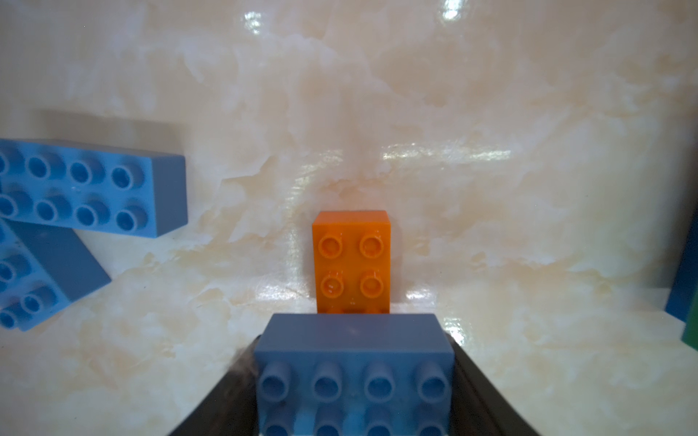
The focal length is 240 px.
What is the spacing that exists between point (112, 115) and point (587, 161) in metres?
0.215

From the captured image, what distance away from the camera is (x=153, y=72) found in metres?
0.107

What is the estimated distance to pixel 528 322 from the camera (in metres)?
0.125

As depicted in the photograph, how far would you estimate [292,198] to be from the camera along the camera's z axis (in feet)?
0.384

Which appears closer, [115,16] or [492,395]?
[492,395]

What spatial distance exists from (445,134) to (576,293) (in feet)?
0.328

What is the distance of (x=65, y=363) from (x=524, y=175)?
10.41 inches

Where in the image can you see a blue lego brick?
(353, 339)

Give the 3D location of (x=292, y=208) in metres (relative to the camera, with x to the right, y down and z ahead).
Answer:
(-0.026, -0.003, 0.118)

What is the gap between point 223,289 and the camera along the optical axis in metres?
0.128

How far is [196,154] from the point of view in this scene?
114mm

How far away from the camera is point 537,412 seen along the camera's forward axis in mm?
137

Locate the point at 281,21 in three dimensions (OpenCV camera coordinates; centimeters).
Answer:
(-2.7, -7.5, 10.2)

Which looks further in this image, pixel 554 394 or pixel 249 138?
pixel 554 394

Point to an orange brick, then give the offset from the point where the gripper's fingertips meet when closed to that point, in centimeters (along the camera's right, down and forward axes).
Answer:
[351,260], offset (0.1, -3.3, 0.6)

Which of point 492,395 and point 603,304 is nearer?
point 492,395

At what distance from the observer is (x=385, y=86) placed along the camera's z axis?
0.345ft

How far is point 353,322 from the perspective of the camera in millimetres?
88

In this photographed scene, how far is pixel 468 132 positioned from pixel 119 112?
15.8cm
